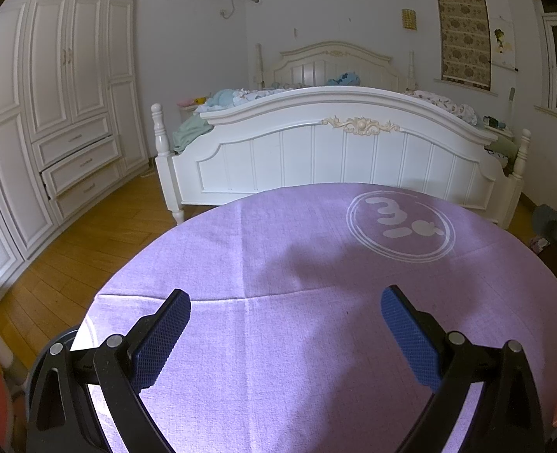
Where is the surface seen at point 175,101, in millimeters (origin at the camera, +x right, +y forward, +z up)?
(-1207, 2335, 1444)

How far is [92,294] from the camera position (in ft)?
2.875

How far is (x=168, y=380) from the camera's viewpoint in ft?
0.453

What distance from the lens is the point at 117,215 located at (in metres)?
1.509

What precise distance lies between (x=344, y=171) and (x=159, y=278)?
0.937m

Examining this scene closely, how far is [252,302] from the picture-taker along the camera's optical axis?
0.676 feet

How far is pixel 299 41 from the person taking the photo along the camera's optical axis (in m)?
2.278

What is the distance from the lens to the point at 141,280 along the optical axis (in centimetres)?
22.0

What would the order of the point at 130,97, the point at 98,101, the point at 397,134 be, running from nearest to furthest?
1. the point at 397,134
2. the point at 98,101
3. the point at 130,97

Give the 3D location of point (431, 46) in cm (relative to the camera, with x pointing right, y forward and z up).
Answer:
(181.9, 181.8, 216.4)

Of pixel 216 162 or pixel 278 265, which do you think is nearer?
pixel 278 265

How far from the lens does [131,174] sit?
6.967 feet

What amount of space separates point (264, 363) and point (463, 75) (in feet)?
10.600

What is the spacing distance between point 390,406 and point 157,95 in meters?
2.976

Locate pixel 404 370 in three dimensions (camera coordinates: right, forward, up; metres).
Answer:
(0.093, 0.137, -0.108)

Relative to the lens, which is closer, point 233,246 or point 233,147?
point 233,246

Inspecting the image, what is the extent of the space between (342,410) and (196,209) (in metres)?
1.489

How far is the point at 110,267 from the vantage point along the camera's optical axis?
1043 millimetres

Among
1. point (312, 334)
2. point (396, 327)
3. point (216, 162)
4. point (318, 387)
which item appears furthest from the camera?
point (216, 162)

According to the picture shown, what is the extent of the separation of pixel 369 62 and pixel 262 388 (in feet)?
10.309

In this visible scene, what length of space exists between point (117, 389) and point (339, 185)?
37.9 cm

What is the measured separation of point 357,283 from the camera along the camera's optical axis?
0.714 feet
